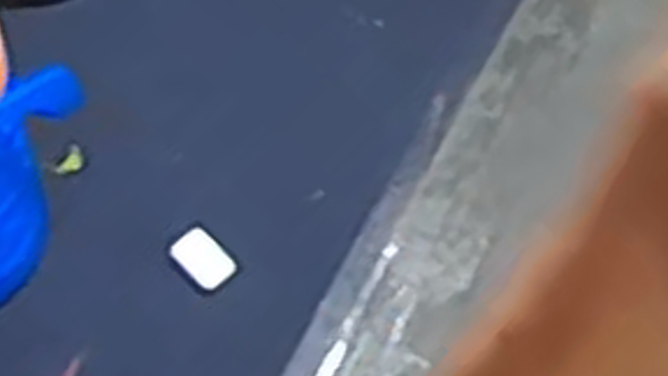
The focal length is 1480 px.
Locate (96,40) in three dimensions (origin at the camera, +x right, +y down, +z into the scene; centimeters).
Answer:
(-16.5, -10.2, 101.1)

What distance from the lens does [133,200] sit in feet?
3.008

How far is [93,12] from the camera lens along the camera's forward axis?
101.6 cm

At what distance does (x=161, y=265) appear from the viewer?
90.3 centimetres

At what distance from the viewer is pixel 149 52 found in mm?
1024

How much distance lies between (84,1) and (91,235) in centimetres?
19.1

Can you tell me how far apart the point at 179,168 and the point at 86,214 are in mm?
64

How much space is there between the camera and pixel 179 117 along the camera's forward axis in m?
1.020

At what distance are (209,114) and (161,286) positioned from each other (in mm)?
167

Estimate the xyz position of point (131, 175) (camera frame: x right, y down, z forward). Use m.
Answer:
(-0.128, -0.008, 0.925)

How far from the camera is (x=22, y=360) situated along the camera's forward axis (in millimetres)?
889

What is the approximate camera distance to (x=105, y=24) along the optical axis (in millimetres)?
1017

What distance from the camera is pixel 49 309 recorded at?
89.5 cm

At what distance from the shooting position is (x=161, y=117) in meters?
1.017

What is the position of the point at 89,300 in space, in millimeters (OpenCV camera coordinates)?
(-149, 68, 896)

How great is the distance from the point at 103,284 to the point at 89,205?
0.173 feet

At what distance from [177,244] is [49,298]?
3.40 inches
